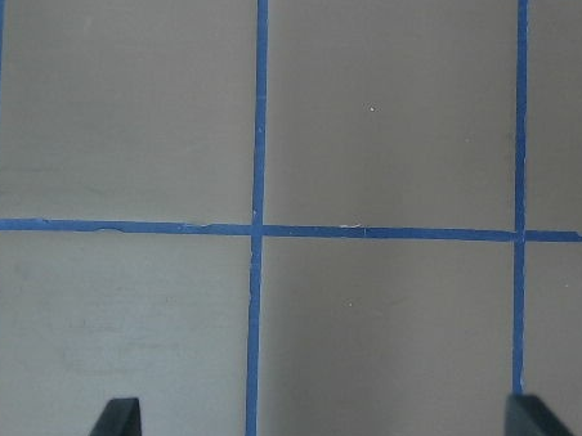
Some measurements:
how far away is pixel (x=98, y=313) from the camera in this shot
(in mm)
531 millimetres
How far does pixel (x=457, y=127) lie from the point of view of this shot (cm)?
54.8 centimetres
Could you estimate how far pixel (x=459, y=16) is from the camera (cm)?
54.8 centimetres
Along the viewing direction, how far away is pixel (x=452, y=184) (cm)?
54.8 centimetres
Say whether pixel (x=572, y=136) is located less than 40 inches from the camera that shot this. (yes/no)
yes
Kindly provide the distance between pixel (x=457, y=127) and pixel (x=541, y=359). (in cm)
22.3 centimetres
